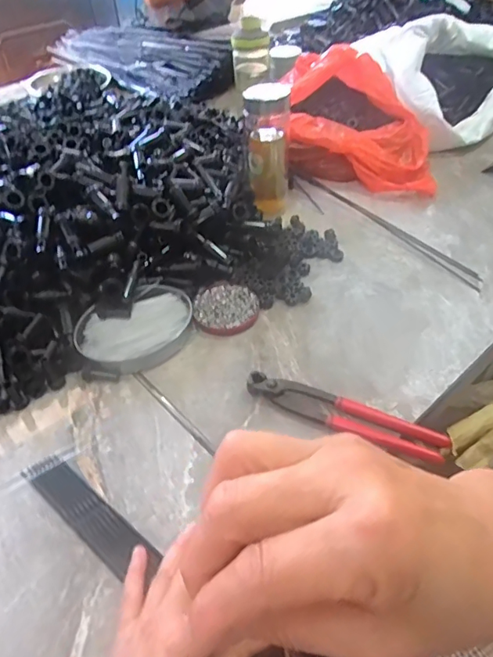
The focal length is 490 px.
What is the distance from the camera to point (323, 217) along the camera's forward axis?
755 mm

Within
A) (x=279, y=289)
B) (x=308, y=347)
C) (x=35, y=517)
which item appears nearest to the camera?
(x=35, y=517)

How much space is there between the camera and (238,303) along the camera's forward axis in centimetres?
60.5

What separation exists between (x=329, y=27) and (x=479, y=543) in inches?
53.76

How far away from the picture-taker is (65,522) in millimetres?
427

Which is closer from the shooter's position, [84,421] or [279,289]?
[84,421]

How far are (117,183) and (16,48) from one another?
1.60 meters

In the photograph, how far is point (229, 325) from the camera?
583mm

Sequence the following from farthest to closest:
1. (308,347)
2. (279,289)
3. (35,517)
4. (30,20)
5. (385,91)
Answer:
(30,20) → (385,91) → (279,289) → (308,347) → (35,517)

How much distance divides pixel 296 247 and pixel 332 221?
0.10m

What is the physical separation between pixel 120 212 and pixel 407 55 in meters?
0.64

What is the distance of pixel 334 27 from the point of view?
1.23m

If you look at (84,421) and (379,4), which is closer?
(84,421)

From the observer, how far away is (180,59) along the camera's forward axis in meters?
1.09

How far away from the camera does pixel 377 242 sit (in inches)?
27.68

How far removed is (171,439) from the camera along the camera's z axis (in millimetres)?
484

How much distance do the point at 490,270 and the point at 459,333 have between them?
0.13m

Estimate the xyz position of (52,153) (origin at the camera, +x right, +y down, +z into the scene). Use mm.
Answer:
(-266, -240, 675)

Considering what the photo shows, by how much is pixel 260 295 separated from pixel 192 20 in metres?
1.45

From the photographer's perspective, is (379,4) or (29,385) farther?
(379,4)

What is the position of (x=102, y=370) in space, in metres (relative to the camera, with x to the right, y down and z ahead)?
(-0.158, 0.046, 0.541)

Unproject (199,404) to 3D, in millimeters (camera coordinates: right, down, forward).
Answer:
(-49, 80, 514)

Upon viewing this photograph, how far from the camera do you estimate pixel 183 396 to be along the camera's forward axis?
520 millimetres
